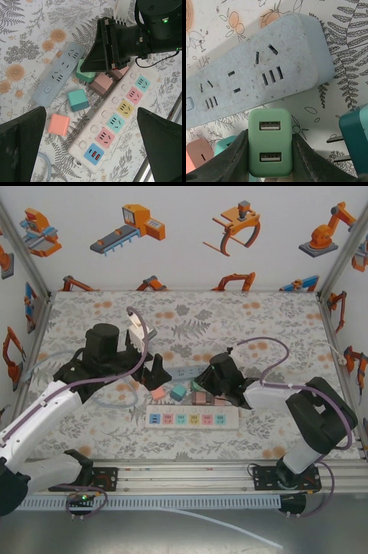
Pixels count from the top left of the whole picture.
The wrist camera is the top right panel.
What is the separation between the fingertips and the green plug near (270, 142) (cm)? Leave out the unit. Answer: 2.3
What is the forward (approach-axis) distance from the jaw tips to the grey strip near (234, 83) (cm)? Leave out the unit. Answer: 3.5
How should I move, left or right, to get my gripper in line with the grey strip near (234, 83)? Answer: left
